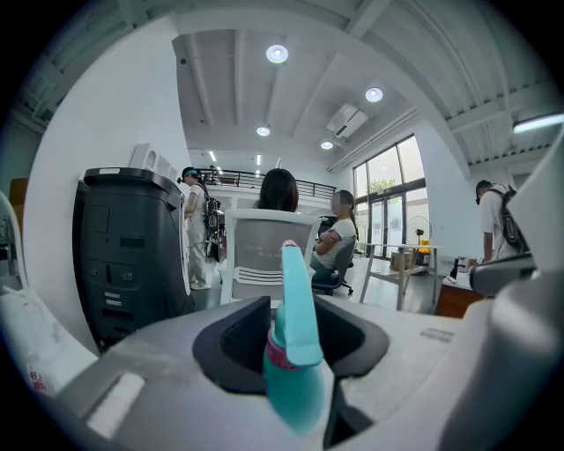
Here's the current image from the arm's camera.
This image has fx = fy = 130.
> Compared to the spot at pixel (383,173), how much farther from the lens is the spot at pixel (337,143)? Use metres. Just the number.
0.59
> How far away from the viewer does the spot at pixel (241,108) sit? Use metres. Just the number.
3.78
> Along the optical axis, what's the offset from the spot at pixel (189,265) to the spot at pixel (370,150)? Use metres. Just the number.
2.45
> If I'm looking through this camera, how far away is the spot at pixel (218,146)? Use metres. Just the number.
4.70
